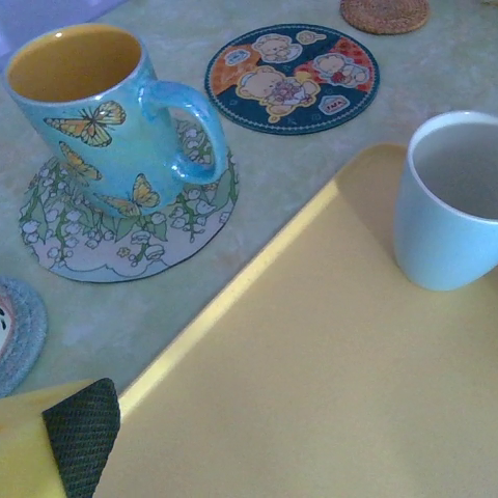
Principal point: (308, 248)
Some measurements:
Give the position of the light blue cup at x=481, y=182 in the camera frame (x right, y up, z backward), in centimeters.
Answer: (11.3, 4.3, -26.3)
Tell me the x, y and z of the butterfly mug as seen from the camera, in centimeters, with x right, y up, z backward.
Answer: (-16.3, 12.0, -29.3)
